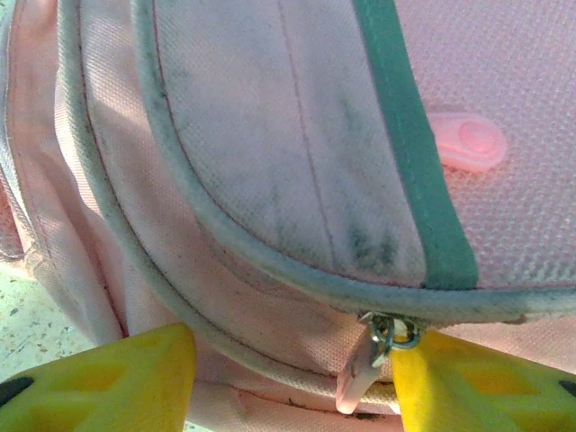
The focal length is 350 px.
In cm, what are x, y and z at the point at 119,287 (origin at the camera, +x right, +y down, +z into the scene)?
(-5.1, 2.2, 10.6)

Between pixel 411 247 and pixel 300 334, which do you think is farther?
pixel 300 334

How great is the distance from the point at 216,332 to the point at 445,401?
0.176 feet

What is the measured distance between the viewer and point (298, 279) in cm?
6.7

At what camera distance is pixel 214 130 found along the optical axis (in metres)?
0.07

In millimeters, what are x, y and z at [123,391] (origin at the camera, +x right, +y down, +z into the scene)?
(-28, 30, 60)

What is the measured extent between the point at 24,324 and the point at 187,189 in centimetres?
18.7

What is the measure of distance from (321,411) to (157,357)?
0.06 metres

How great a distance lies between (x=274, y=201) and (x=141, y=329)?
60 mm

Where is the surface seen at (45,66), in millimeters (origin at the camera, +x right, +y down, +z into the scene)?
(-79, -49, 113)

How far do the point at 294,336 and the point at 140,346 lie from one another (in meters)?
0.04

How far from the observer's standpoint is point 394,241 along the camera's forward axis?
6.6cm

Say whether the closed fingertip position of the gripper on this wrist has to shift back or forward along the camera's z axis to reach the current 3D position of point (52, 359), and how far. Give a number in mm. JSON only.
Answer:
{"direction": "forward", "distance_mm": 98}

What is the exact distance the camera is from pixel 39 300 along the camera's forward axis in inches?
7.70

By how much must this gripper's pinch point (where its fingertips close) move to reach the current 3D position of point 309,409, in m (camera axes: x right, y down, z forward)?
(0.005, 0.026, 0.014)

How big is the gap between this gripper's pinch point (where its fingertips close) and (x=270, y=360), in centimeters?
0.7

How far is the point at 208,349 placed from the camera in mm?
96

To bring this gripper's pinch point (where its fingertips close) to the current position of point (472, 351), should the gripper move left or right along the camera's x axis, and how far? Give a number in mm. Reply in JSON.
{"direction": "right", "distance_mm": 38}

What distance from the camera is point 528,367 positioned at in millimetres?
67

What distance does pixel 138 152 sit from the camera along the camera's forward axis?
0.280 feet

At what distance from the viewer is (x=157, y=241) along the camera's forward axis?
0.286 feet

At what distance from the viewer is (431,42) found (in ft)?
0.29

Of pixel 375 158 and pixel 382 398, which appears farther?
pixel 382 398

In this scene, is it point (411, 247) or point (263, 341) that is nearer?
point (411, 247)

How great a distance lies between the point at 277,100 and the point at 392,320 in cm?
5.2
